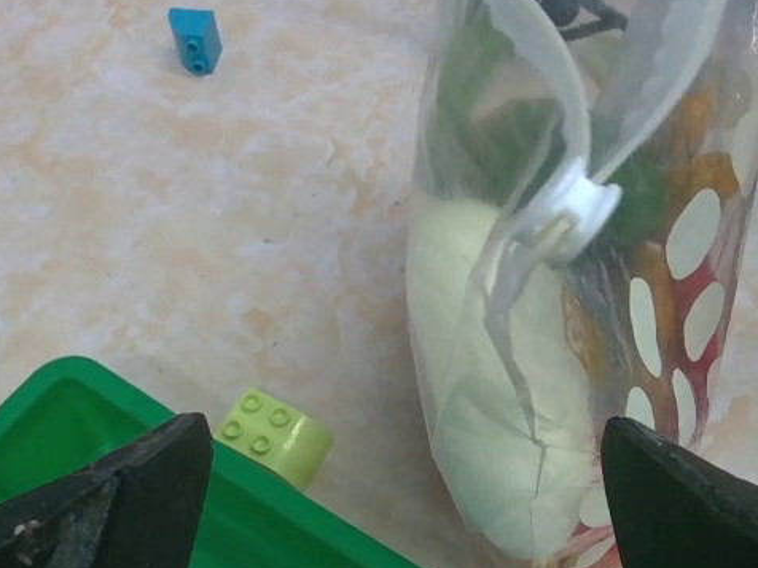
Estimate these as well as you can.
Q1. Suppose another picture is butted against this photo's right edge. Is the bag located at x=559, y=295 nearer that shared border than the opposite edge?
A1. yes

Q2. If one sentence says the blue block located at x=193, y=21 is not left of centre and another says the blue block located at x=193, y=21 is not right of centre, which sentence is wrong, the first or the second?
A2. the first

